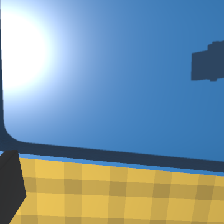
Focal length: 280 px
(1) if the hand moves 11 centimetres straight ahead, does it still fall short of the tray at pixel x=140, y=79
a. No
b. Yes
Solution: b
